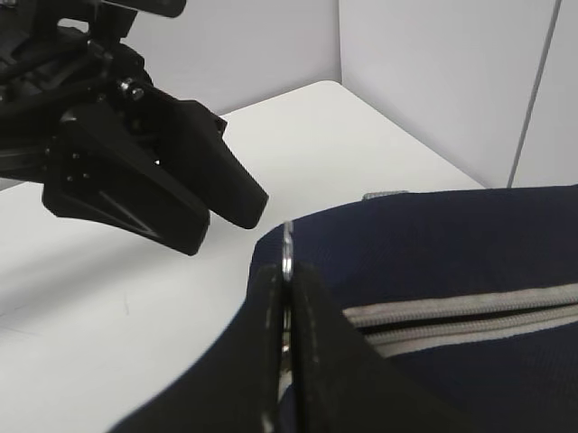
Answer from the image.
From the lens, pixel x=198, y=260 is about 509 millimetres away.
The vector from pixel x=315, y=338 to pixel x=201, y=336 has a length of 376 millimetres.
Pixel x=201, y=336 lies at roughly 430 millimetres from the camera.
